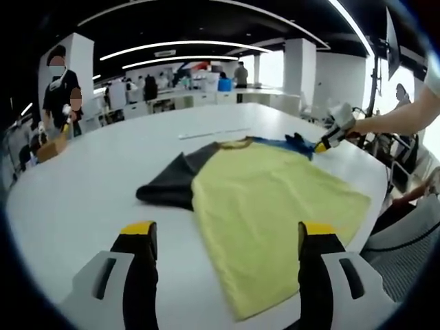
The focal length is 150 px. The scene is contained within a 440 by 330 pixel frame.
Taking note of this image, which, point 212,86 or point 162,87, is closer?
point 212,86

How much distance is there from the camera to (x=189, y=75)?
16.989 ft

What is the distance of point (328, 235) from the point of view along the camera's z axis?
7.5 centimetres

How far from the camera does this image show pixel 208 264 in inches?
6.30

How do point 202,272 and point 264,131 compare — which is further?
point 264,131

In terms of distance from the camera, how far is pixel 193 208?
0.790 feet

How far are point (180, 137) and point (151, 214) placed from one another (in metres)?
0.35

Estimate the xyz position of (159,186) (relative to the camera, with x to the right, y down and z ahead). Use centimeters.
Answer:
(-12.7, 4.5, 25.8)

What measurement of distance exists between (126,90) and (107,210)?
7.718 feet

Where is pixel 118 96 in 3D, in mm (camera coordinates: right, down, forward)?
(-1677, -1038, 1636)

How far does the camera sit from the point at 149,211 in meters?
0.23

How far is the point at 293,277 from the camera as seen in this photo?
0.432 feet

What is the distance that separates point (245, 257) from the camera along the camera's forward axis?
0.547 feet

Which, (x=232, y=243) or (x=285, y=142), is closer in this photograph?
(x=232, y=243)

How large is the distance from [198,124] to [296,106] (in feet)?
10.68

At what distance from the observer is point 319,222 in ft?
0.67

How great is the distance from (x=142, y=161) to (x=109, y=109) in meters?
2.23
